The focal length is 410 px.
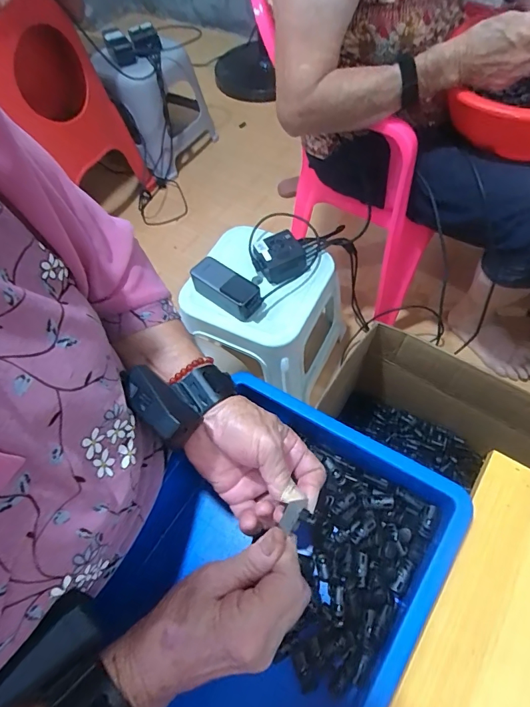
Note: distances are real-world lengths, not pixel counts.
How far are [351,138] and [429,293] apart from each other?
54.7cm

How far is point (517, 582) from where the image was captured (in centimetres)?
29.8

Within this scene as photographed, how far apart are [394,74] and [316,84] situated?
0.108m

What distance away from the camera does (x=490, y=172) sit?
2.017 feet

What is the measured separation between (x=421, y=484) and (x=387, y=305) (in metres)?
0.632

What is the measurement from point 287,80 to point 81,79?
0.710 m

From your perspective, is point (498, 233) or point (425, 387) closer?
point (498, 233)

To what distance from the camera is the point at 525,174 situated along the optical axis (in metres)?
0.587

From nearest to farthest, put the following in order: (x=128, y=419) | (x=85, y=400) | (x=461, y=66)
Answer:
1. (x=85, y=400)
2. (x=128, y=419)
3. (x=461, y=66)

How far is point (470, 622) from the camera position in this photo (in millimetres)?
289

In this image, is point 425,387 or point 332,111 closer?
point 332,111

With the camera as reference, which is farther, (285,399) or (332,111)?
(332,111)

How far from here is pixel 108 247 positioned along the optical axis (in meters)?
0.353

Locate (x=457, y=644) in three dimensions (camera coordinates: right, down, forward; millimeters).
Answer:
(134, 202, 284)

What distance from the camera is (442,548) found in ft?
1.030

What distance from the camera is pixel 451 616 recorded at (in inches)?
11.51

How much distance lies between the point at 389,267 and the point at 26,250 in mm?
742

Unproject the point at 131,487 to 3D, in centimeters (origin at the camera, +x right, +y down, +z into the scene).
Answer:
(-10.2, 10.3, 31.2)

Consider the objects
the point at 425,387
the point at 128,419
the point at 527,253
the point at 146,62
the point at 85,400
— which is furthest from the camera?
the point at 146,62

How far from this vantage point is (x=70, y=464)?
26.1cm

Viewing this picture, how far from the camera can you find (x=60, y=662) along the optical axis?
260 mm

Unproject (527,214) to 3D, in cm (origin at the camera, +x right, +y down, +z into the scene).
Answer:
(37.3, -19.8, 58.1)

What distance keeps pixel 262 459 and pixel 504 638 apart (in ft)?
0.674
